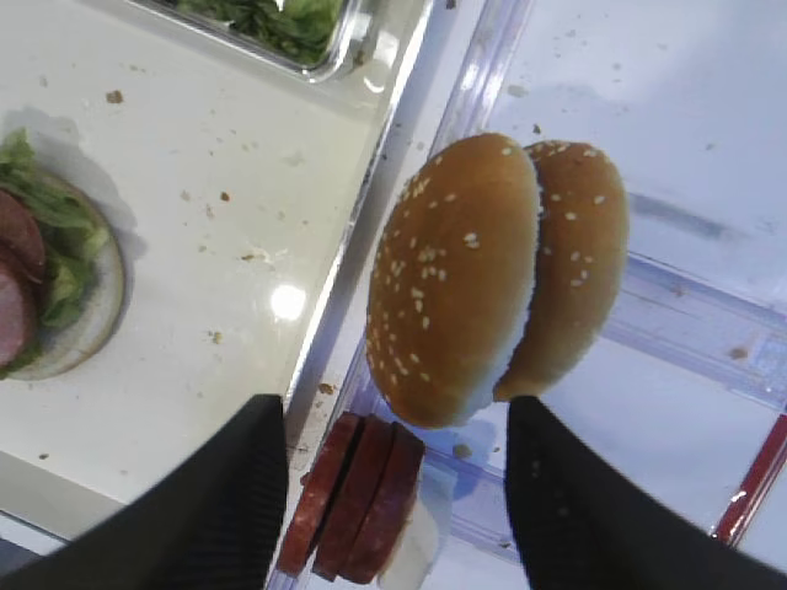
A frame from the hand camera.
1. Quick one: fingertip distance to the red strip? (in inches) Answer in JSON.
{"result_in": 8.1}
